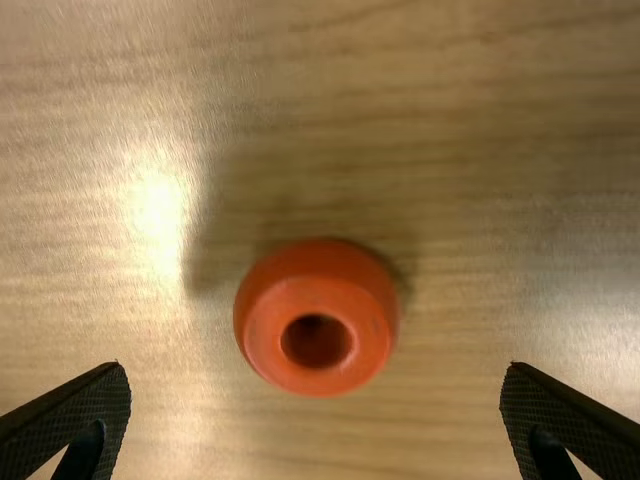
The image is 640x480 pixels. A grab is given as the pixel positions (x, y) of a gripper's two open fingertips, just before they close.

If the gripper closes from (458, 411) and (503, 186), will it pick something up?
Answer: No

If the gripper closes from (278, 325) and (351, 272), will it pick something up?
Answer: No

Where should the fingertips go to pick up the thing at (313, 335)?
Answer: [[201, 296], [435, 307]]

